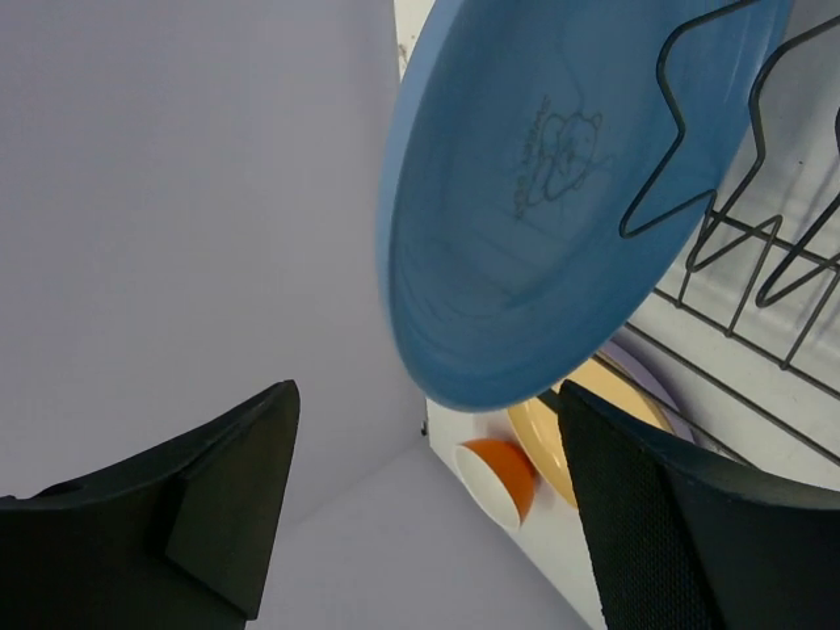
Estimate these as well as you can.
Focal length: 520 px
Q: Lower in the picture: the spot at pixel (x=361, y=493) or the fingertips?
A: The spot at pixel (x=361, y=493) is lower in the picture.
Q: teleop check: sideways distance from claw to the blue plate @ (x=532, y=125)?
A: 3.1cm to the right, approximately.
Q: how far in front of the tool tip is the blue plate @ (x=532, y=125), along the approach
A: About 6.0cm along the axis.
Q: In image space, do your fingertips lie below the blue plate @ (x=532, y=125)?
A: Yes.
